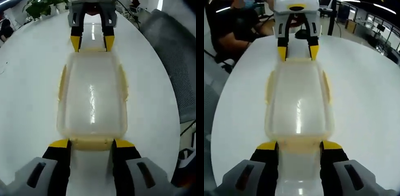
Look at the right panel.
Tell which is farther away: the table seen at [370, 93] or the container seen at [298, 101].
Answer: the table
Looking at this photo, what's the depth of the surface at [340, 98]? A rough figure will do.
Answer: about 16 centimeters
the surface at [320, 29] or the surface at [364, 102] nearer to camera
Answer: the surface at [320, 29]
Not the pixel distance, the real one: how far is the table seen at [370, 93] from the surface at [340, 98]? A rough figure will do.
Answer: about 11 centimeters
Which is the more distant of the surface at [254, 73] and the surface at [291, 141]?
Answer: the surface at [254, 73]
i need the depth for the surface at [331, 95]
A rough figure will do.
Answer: about 16 centimeters
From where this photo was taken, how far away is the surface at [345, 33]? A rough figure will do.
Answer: about 225 centimeters
